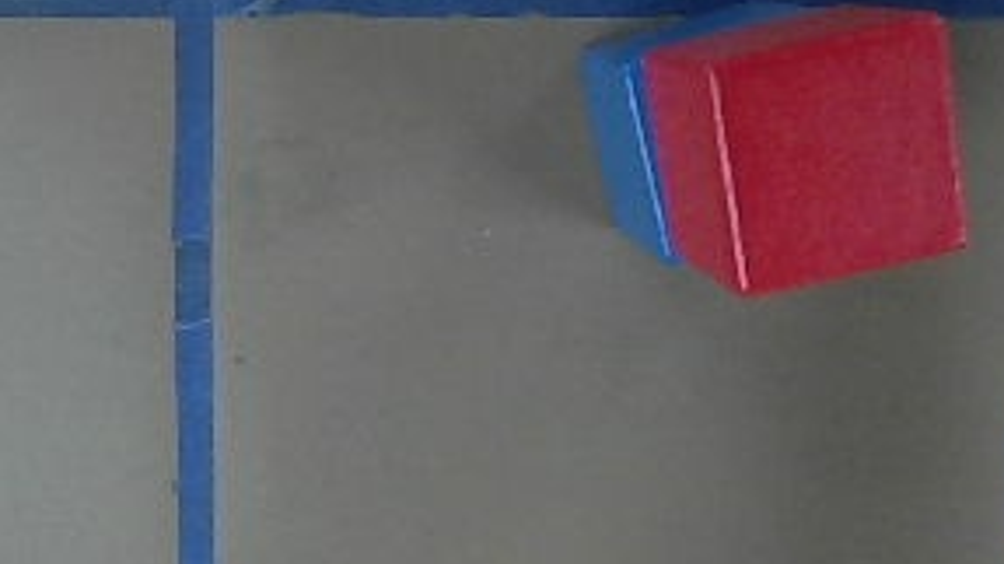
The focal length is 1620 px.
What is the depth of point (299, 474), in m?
0.440
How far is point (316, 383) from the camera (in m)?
0.434
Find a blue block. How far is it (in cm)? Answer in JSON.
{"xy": [610, 61], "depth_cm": 38.5}
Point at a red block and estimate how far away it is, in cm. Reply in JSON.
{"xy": [806, 131], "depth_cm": 32.9}
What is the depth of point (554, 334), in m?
0.433
